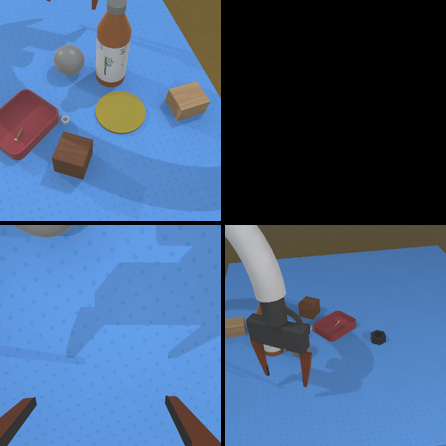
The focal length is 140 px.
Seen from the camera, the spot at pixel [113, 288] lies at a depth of 11.8 cm.
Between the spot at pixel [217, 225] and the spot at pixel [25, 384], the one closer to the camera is the spot at pixel [217, 225].
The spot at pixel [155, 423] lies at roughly 14.9 cm from the camera.
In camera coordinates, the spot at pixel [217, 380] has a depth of 13.3 cm.
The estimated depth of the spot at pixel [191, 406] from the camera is 14.2 cm.
